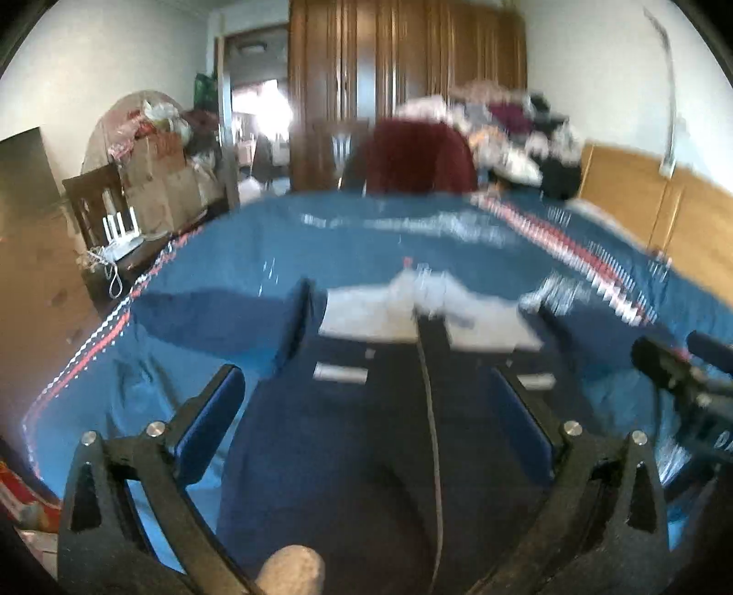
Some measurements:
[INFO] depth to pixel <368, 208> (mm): 1195
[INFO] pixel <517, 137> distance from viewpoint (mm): 1411
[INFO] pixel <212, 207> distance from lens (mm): 1898
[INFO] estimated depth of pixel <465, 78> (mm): 1585
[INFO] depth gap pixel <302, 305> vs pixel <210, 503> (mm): 346
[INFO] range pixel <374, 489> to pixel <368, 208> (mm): 1102
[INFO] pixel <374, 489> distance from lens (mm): 263
